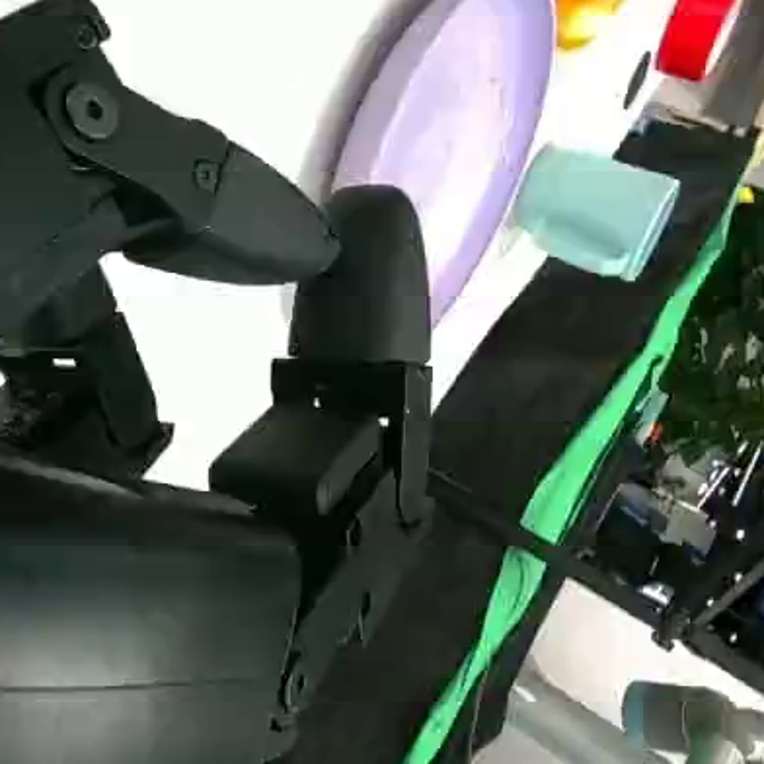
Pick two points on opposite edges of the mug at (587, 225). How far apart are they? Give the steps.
Real size ≈ 8.3 cm
Opposite edges: (574, 265), (610, 156)
Size in the image = √((610 - 574)² + (265 - 156)²) = 115 px
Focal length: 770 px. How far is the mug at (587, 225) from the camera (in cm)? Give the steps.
Depth = focal length · real size / size in the image = 770 · 8.3 / 115 = 55.6 cm
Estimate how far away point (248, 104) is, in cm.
24.2
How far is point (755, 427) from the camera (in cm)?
402.7
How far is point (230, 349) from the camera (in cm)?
31.5
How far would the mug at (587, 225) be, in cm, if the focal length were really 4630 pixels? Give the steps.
Depth = focal length · real size / size in the image = 4630 · 8.3 / 115 = 334.2 cm
